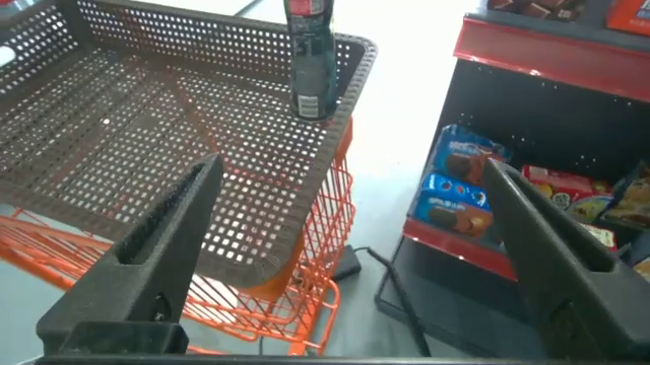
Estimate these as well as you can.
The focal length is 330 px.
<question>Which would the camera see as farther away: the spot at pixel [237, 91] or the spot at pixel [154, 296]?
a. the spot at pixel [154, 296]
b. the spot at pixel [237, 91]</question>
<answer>b</answer>
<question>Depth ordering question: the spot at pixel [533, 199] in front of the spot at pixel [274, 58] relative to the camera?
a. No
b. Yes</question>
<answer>b</answer>
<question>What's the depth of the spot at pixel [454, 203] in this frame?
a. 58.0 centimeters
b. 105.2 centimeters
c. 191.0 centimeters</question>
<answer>a</answer>
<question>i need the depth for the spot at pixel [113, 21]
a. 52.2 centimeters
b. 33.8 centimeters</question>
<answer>a</answer>
